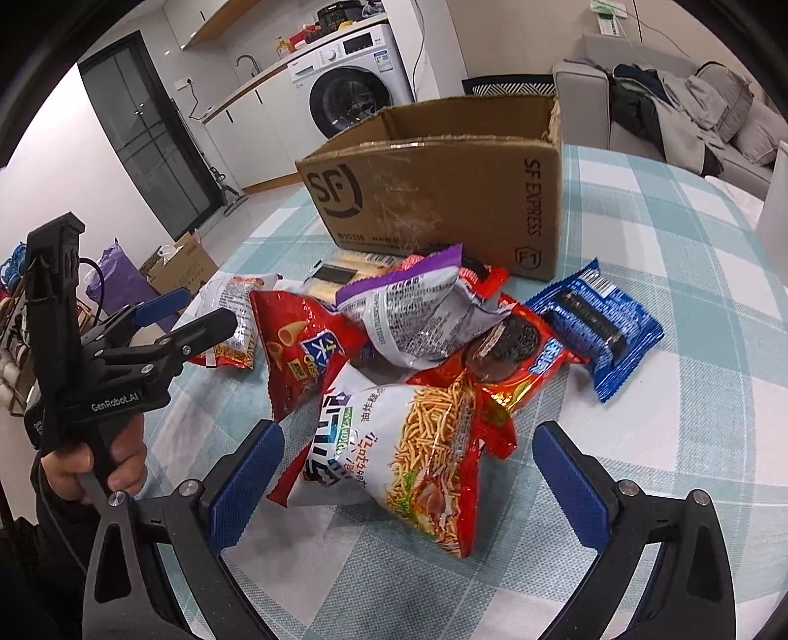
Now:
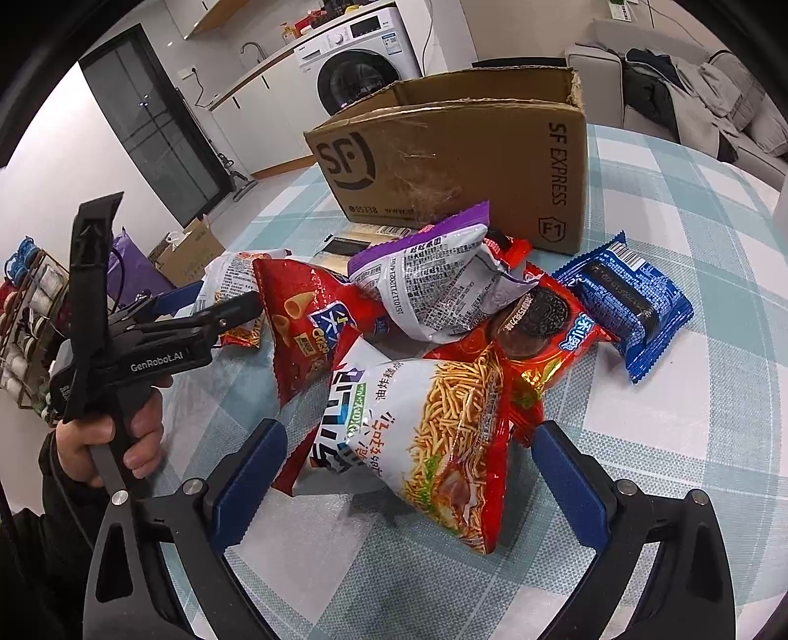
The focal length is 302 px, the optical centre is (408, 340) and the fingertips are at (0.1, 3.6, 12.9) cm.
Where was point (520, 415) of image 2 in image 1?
[494, 432]
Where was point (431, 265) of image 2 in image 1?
[410, 302]
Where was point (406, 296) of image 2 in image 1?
[388, 329]
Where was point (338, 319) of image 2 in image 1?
[327, 346]
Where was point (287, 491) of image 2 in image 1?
[282, 502]
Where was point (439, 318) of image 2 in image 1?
[419, 346]
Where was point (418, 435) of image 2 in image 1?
[398, 452]
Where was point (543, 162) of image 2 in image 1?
[519, 196]
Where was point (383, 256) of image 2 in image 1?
[368, 290]
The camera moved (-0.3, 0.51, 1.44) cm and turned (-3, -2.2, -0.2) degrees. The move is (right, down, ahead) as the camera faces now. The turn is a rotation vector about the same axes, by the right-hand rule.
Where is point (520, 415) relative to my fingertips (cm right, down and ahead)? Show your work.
Same point in image 1: (494, 432)
Lens distortion: too large to triangulate
Depth ≈ 12.2 cm
Right of the camera ≈ 4.9 cm
Down from the camera ≈ 3.3 cm
Offset = (right, down, depth) − fingertips = (4.9, 3.3, 12.2) − (0.1, 3.6, 12.9) = (4.8, -0.3, -0.7) cm
Would the fingertips close on that exact spot? maybe
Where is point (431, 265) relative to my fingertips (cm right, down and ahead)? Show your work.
Same point in image 1: (410, 302)
Lens distortion: small
With the camera's turn undone = (410, 302) rotated by (3, 2.2, 0.2) degrees = (422, 286)
Disparity in y = 286 − 265 = 21 px
Pixels from centre = 286 − 340 = -54 px
Depth = (focal length × move down − pixels from centre × move ahead) / disparity = (302 × 0.51 − (-54) × 1.44) / 21 = (154.02 − (-77.76)) / 21 = 231.78 / 21 = 11.0 cm
Right of the camera = (x − centre x) × depth / focal length = (431 − 408) × 11.0 / 302 = 0.8 cm
Down from the camera = (y − centre y) × depth / focal length = (265 − 340) × 11.0 / 302 = -2.7 cm
Offset = (right, down, depth) − fingertips = (0.8, -2.7, 11.0) − (0.1, 3.6, 12.9) = (0.7, -6.3, -1.9) cm
Would the fingertips close on that exact spot? no
